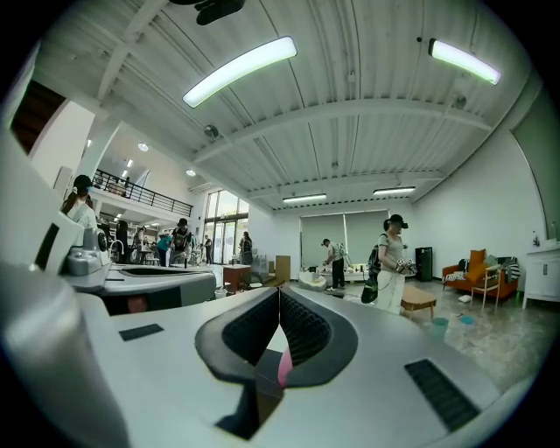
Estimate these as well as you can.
Please verify whether the lens is less than 8 m from pixel (x=283, y=279). True or false?

true

Pixel (x=267, y=284) or pixel (x=321, y=250), farther from camera?

pixel (x=321, y=250)

I need to know which is nearer the camera, pixel (x=367, y=249) or pixel (x=229, y=241).

pixel (x=367, y=249)

Guess how far pixel (x=340, y=164) is from the lens.

2.63 m

